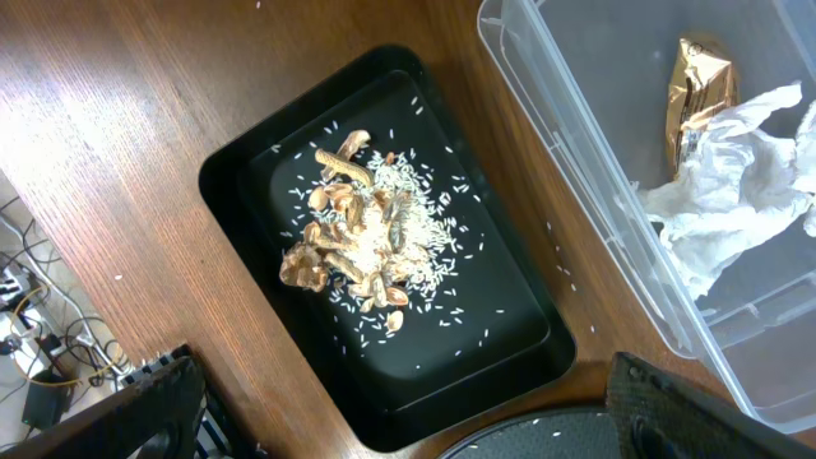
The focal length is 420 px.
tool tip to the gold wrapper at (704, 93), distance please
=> 11.4 inches
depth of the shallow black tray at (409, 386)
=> 14.3 inches
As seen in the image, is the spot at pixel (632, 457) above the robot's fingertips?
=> No
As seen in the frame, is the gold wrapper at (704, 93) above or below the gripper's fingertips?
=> Above
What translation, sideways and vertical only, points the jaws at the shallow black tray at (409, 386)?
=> Right 0.0 inches, down 8.3 inches
